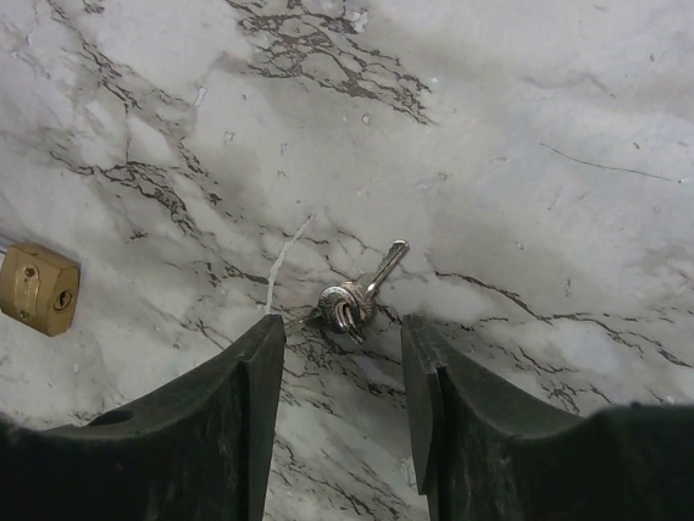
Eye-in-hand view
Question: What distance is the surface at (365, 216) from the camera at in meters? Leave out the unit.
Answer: 0.15

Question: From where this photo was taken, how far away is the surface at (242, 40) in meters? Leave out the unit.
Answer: 0.16

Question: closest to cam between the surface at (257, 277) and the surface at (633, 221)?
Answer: surface at (633, 221)

